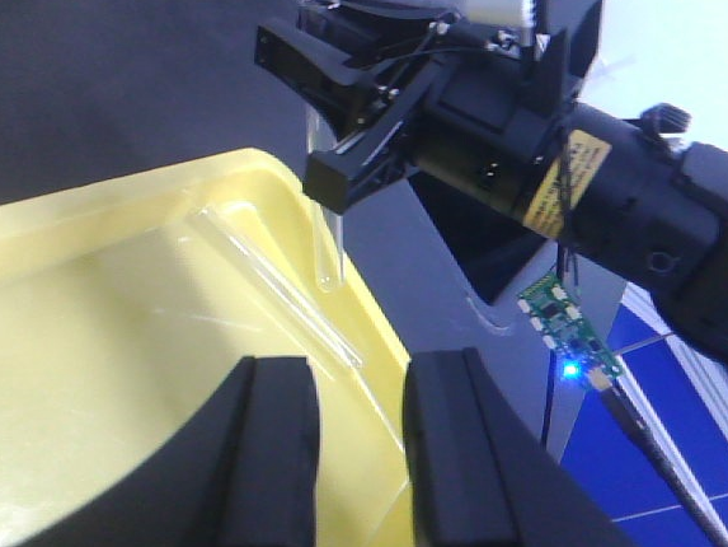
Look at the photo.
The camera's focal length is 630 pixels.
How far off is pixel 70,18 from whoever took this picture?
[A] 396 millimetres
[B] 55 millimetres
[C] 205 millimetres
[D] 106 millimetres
A
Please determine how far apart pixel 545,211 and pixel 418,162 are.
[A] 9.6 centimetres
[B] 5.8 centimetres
B
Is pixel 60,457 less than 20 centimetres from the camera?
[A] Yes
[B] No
B
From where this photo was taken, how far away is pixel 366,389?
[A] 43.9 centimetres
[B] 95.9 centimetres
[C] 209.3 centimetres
A
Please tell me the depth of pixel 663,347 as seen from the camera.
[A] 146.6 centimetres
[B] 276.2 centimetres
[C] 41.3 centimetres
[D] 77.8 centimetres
A
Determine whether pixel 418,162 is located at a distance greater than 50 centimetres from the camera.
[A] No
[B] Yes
A
